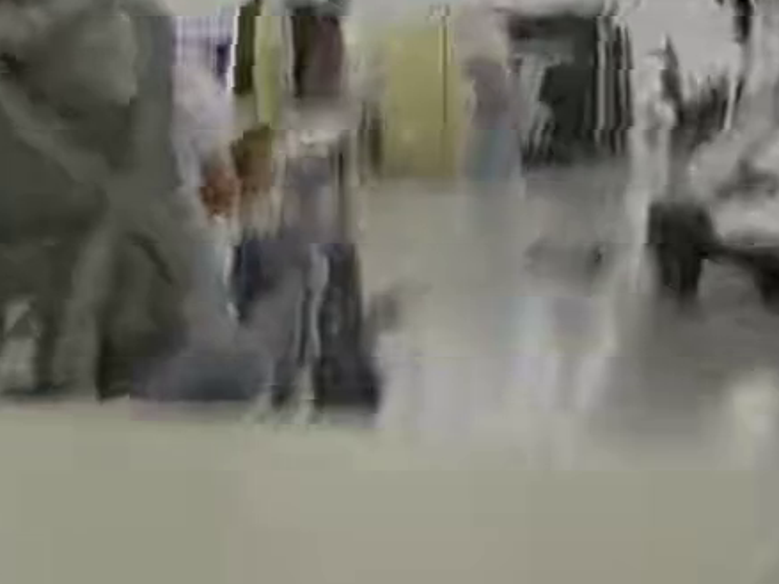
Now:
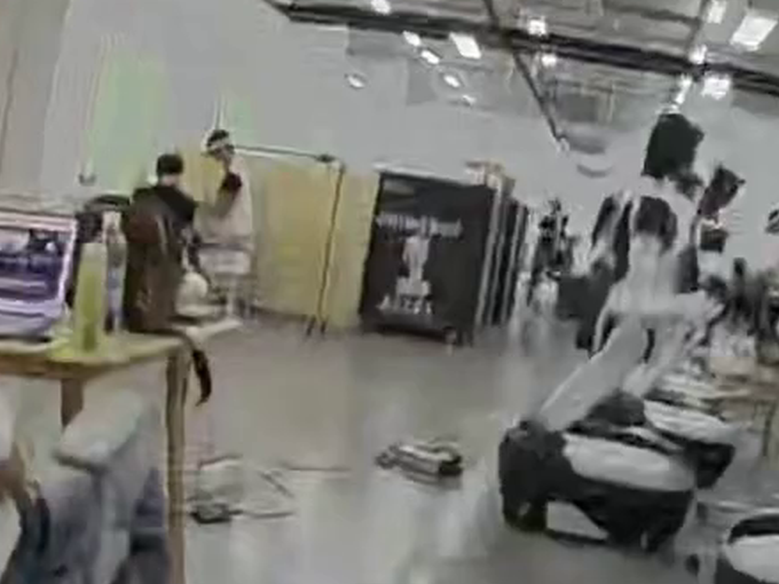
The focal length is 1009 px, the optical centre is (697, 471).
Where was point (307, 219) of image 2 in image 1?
[420, 61]
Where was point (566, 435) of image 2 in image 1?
[710, 203]
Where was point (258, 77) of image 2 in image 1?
out of view
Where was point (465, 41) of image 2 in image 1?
out of view
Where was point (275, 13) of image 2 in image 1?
out of view
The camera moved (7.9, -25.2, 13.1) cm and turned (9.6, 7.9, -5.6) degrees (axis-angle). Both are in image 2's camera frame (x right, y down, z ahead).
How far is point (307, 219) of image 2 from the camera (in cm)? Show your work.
Same point in image 1: (420, 61)
Lens distortion: too large to triangulate
Depth by eye ≈ 669.1 cm
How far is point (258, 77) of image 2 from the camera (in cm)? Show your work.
Same point in image 1: out of view, so can't triangulate
Depth by eye ≈ 668.2 cm
